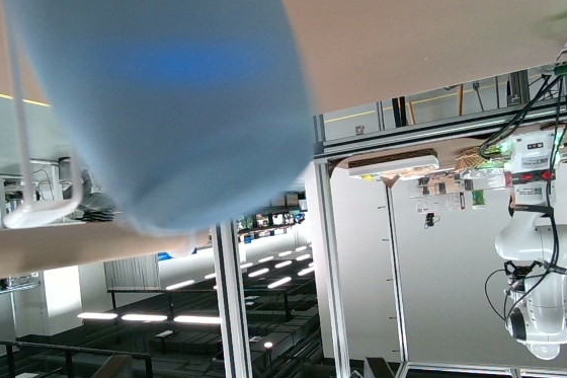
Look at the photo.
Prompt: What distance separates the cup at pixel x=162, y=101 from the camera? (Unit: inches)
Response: 4.2 inches from the camera.

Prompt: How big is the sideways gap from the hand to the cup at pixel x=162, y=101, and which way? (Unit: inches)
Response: Maybe 0.8 inches left.

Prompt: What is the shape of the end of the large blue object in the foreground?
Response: Rounded

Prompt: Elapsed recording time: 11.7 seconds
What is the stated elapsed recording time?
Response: 11.7 seconds

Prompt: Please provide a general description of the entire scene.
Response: The photo appears upside down and shows an indoor workspace with metal framing and tan table surfaces. A blurred, light blue object dominates the foreground, and a white robotic arm with black cables is visible on the right. A large, dark interior space extends into the background.

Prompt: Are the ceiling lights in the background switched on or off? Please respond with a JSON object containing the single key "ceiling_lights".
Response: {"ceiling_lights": "on"}

